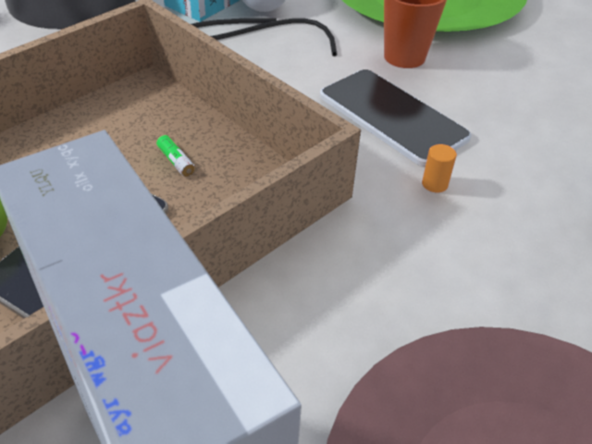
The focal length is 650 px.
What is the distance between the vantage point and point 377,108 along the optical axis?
0.655m

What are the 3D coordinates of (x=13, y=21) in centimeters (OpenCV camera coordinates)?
(-34.4, -24.4, 77.2)

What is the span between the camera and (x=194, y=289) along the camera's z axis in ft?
0.754

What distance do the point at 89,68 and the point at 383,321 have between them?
397 millimetres

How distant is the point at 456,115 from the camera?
665mm

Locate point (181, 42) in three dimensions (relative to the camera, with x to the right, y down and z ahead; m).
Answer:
(-0.114, -0.179, 0.639)

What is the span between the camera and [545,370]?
0.446 m

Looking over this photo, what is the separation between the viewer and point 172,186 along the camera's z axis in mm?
572

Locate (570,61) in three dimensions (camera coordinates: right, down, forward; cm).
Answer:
(30.8, -18.1, 74.3)

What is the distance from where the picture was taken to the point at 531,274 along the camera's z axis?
1.706 feet

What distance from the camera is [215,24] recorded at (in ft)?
2.545

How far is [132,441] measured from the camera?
0.621 ft

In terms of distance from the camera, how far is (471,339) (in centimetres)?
45.8
